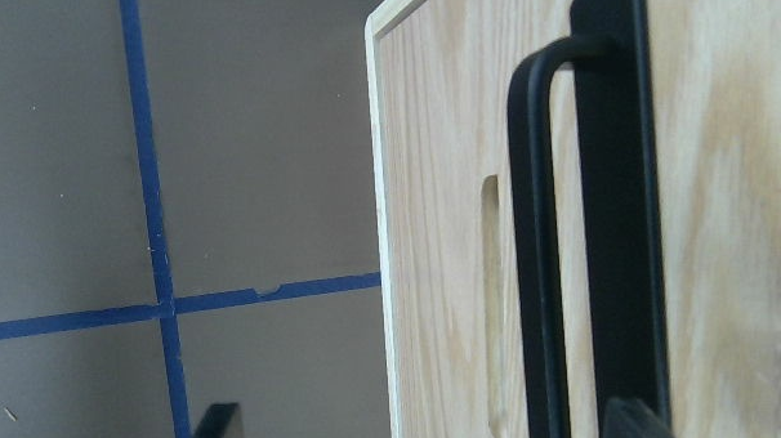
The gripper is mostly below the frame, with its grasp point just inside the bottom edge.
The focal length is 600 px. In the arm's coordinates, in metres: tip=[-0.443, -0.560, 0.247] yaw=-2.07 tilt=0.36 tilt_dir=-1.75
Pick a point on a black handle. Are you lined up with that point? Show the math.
Black handle: pixel (539, 354)
Going straight down, the gripper lands at: (280, 304)
Error right in the picture ≈ 0.037 m
Error up in the picture ≈ 0.014 m (as if seen from straight overhead; perspective puts the point's pixel below the landing spot)
Picture right, in the arm's axes = (cos(yaw), sin(yaw)) = (cos(-2.07), sin(-2.07)) = (-0.479, -0.878)
Picture up, in the arm's axes = (-sin(yaw), cos(yaw)) = (0.878, -0.479)
Move = error right · picture right + error up · picture up = 0.037 · (-0.479, -0.878) + 0.014 · (0.878, -0.479) = (-0.005, -0.039) m
Goal = tip + move = (-0.443, -0.560) + (-0.005, -0.039) = (-0.448, -0.599) m
Distance to move = √((-0.005)² + (-0.039)²) = 0.039 m
Lined up (within 0.02 m)? 0.039 ≥ 0.02, so no
